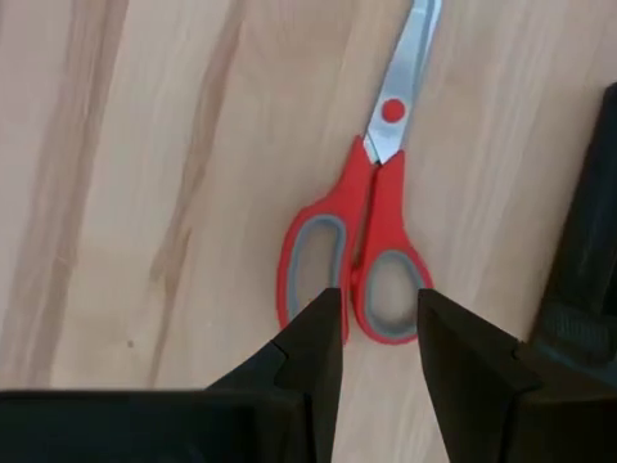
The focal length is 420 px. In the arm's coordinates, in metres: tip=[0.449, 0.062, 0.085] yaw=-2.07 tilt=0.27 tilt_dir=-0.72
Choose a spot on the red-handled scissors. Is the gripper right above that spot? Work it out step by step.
Red-handled scissors: at (370, 179)
Going straight down, the gripper lands at: (350, 256)
Gap right in the picture ≈ 0.010 m
Gap up in the picture ≈ 0.035 m
Picture right, in the arm's axes = (cos(yaw), sin(yaw)) = (cos(-2.07), sin(-2.07)) = (-0.479, -0.878)
Picture up, in the arm's axes = (-sin(yaw), cos(yaw)) = (0.878, -0.479)
Move = gap right × picture right + gap up × picture up = 0.010 × (-0.479, -0.878) + 0.035 × (0.878, -0.479) = (0.026, -0.026) m
Target = tip + move = (0.449, 0.062) + (0.026, -0.026) = (0.475, 0.036) m
Distance to move = √(0.026² + (-0.026)²) = 0.037 m
Lined up (within 0.02 m)? 0.037 ≥ 0.02, so no
